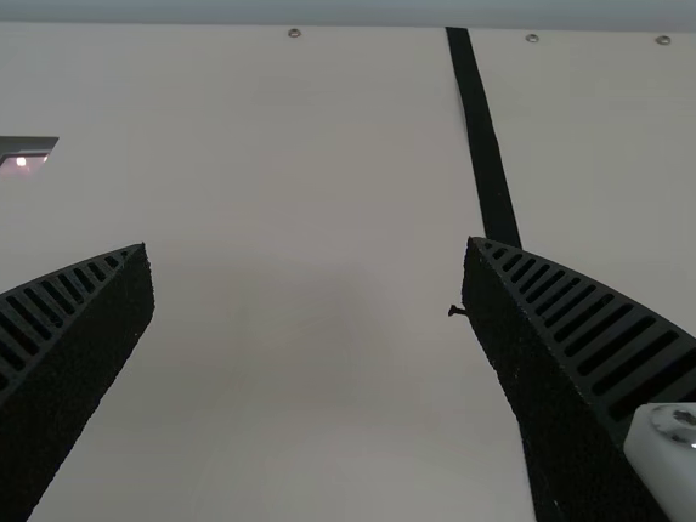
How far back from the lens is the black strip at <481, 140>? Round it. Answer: About 16 inches.
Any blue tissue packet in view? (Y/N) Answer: N.
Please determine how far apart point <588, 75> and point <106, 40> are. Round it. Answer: About 20 inches.
